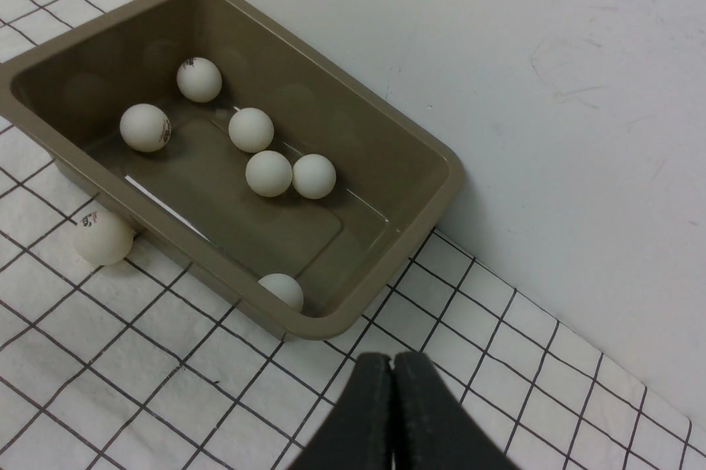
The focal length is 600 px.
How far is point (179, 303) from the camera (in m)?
0.459
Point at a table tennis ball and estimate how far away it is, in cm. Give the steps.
Position in the image: (145, 125)
Endpoints: (145, 104), (145, 151)
Span in the image = 151 − 104 = 47 px
Real span ≈ 4.0 cm
Depth = focal length × real span ÷ span in the image = 600 × 4.0 ÷ 47 = 51.1 cm
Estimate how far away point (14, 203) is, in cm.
46.2
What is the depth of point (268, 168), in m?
0.510
